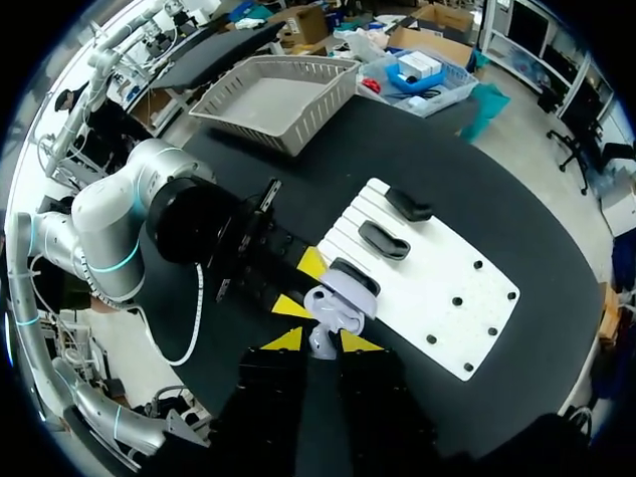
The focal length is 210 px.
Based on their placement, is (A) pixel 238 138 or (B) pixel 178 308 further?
(A) pixel 238 138

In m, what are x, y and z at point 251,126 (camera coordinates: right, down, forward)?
(-0.109, -0.186, 0.302)

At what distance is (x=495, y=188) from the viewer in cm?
25.8

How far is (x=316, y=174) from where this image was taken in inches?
13.24

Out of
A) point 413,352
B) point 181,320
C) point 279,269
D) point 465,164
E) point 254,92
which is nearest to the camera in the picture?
point 279,269

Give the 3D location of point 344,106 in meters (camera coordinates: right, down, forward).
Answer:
(0.051, -0.269, 0.370)

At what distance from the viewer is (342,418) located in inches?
8.94

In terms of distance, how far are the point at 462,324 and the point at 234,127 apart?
0.506 m

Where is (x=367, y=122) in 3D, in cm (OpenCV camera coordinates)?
(9.0, -21.9, 34.6)

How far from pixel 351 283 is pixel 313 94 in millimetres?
444

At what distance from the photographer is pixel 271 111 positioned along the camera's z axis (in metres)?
0.413

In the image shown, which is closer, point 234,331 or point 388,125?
point 234,331

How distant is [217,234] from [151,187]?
11.9 cm

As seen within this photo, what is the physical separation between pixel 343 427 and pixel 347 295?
26.1 cm

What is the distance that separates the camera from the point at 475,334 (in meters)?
0.208

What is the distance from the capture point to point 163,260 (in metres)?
0.380

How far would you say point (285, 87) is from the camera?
17.03 inches

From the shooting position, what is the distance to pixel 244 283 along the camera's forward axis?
17.9 cm

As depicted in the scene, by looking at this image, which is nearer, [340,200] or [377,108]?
[340,200]

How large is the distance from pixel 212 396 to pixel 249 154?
477mm

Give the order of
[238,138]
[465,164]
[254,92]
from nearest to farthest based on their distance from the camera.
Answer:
[465,164], [238,138], [254,92]

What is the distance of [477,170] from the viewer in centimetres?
27.4

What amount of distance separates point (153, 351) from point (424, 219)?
1.921 metres
